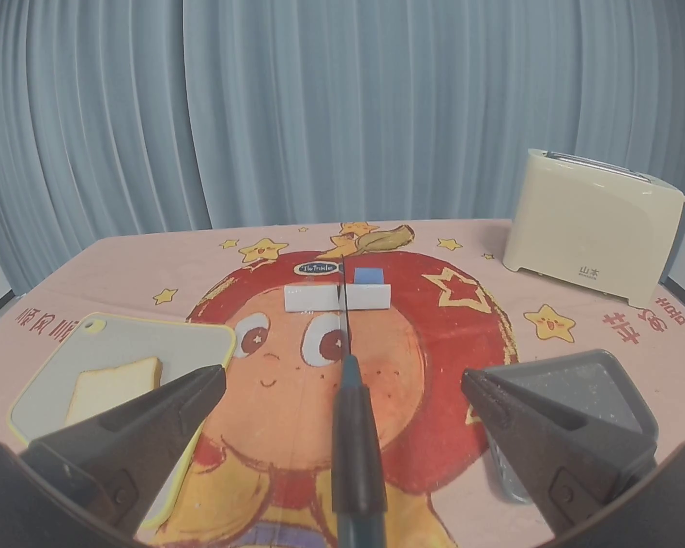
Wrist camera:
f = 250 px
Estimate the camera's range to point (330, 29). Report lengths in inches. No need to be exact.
roughly 24 in
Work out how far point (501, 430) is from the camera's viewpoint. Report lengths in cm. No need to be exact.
roughly 7 cm
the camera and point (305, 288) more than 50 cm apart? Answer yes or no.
no
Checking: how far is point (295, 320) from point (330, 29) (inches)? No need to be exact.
roughly 36 in
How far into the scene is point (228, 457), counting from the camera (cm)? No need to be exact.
roughly 15 cm
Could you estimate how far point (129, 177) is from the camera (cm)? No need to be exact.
roughly 88 cm
